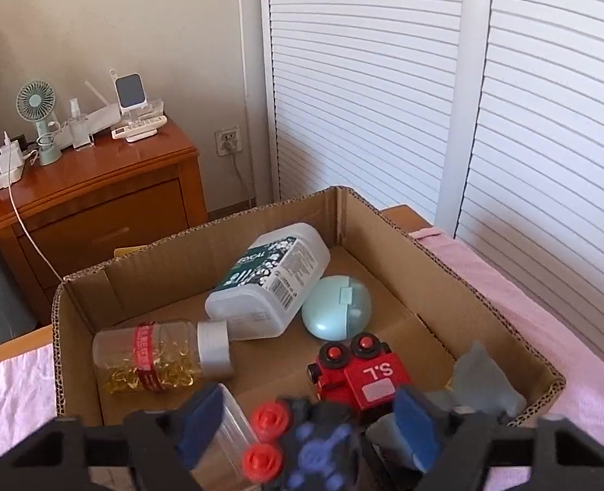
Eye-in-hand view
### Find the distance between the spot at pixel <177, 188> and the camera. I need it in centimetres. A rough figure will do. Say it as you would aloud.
Eighty-three centimetres

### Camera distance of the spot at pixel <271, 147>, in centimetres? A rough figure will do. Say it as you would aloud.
One hundred thirty-one centimetres

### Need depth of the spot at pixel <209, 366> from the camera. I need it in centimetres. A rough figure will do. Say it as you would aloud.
Twenty-four centimetres

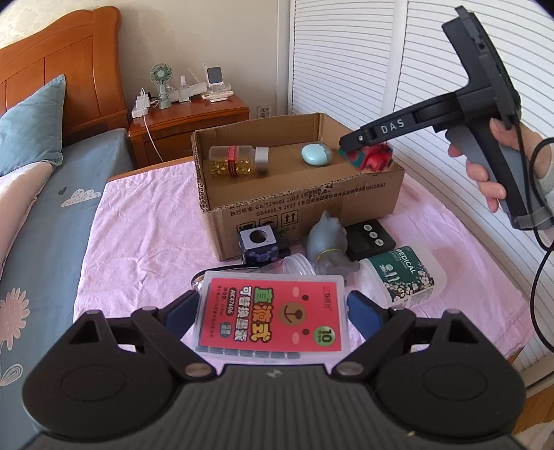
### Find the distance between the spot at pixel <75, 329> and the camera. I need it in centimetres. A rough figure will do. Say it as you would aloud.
Seven centimetres

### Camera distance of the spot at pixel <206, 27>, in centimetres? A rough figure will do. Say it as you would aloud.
Ninety-one centimetres

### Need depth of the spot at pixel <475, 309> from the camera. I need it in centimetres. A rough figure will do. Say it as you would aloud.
Twenty-three centimetres

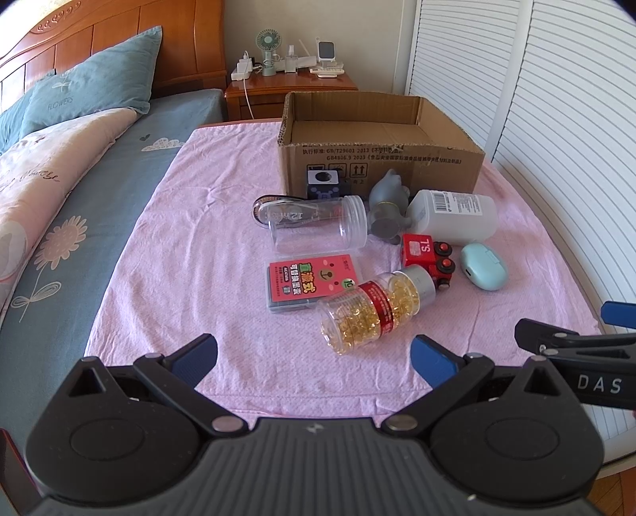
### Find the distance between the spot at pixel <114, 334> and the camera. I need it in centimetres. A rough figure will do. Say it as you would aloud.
Twenty-three centimetres

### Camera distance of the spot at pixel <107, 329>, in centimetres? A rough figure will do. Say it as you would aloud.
Twenty-three centimetres

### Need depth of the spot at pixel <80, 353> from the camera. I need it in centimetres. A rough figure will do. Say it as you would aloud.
Twenty-eight centimetres

